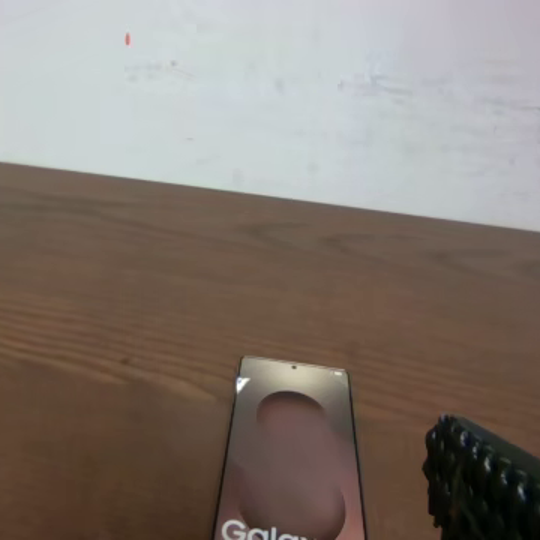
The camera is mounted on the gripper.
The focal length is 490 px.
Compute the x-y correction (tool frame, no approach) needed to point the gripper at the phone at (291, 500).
Just 48 millimeters right and 147 millimeters down.
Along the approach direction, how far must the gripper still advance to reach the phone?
Close to 104 millimeters.
